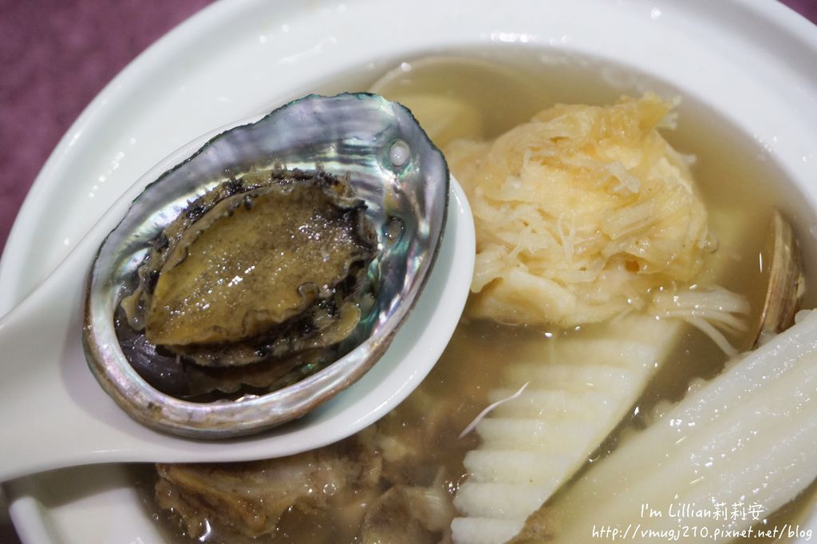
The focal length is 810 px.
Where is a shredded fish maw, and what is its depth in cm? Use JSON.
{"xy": [580, 213], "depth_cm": 15.4}
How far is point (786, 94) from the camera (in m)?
0.16
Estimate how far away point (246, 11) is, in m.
0.17
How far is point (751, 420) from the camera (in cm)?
13.7
